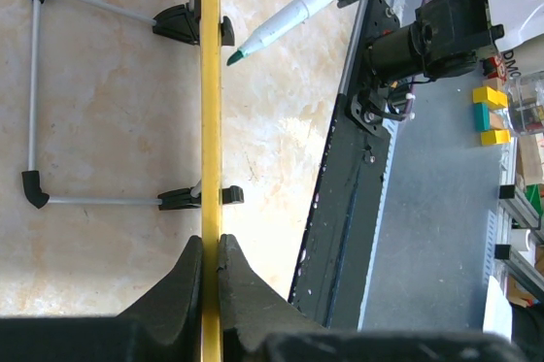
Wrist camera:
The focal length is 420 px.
(1) What advance is still needed to bring the fingertips level with the yellow strip at (x=210, y=20)? (Unit: cm) Don't use digits.
Solution: six centimetres
(2) Along the gripper's pointing direction, how far is the fingertip plane from the marker at (x=307, y=6)? (Unit: cm) Don't use digits.
Solution: seven centimetres
(3) Which way is the marker at (x=307, y=6) from the fingertips, left or right, and how far? (Unit: cm) Don't use digits.
Solution: four centimetres to the right
